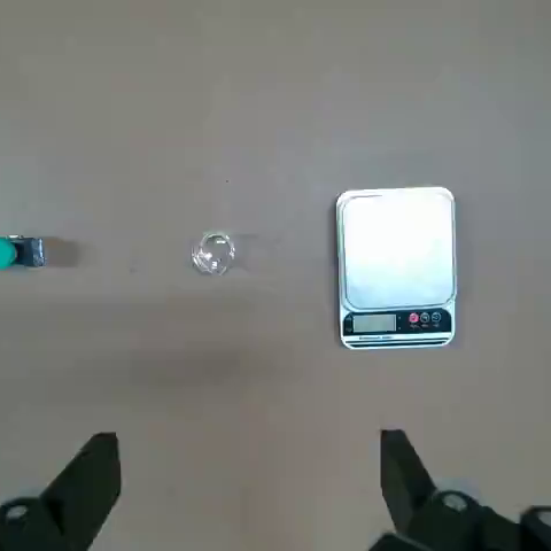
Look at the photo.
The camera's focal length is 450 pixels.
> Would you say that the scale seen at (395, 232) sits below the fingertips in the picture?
No.
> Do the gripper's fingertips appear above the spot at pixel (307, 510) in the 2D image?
Yes.
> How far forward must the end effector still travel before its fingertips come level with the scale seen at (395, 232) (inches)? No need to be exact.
16 in.
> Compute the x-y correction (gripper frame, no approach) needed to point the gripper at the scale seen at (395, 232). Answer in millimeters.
Right 150 mm, up 64 mm.
